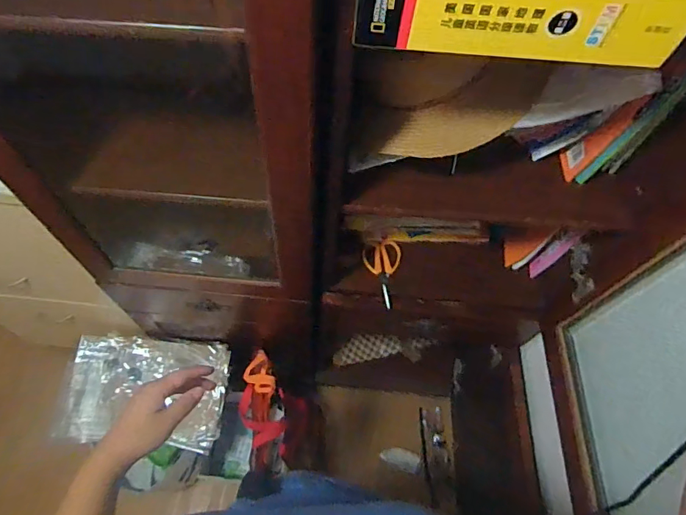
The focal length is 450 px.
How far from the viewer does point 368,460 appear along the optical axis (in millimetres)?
1506

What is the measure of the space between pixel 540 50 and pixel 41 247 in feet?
3.78

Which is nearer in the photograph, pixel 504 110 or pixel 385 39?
pixel 385 39

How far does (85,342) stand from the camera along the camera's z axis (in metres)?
1.25

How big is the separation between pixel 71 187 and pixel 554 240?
2.942 ft

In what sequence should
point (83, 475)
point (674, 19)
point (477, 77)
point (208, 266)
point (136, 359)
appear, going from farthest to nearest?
1. point (208, 266)
2. point (136, 359)
3. point (477, 77)
4. point (83, 475)
5. point (674, 19)

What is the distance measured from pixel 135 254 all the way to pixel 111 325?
24.2 cm

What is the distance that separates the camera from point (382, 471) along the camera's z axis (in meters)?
1.50

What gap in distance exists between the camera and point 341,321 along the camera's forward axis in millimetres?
1477

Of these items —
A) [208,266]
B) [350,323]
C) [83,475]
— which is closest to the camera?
[83,475]

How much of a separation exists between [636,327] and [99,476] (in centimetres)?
78.9

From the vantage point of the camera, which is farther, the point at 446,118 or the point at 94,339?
the point at 94,339

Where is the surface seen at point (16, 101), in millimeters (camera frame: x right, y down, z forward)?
(-465, -222, 602)

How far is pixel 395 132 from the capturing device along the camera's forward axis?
0.64 m

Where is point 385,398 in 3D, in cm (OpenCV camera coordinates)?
(13.6, 47.5, 154.2)

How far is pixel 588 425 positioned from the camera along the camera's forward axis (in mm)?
803

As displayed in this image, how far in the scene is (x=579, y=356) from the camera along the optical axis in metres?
0.83

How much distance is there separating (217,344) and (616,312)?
926 millimetres

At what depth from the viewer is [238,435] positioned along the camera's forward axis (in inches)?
55.89

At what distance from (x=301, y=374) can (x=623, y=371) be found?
945 mm

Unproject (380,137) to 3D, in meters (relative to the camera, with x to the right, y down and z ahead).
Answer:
(0.050, -0.168, 0.644)

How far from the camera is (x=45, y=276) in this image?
114.1 cm

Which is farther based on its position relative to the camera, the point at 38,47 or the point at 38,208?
the point at 38,208
